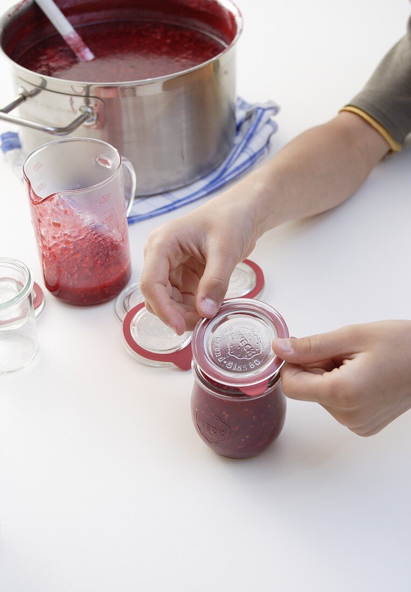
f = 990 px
1. How far is the blue and white striped towel at (228, 170) from the glass lid lying flat at (155, 339)?
About 23.6 centimeters.
2. Looking at the glass jar filled with jam, how wide is it?
The glass jar filled with jam: about 5.8 centimeters.
3. Measure the glass measuring jug for me, longest side.
It comes to about 13.4 centimeters.
4. depth of the glass lid lying flat at (155, 339)
78.1 centimeters from the camera.
5. Checking: how far is the glass measuring jug at (81, 217) from the glass jar filled with jam at (238, 379)?
Close to 20.9 centimeters.
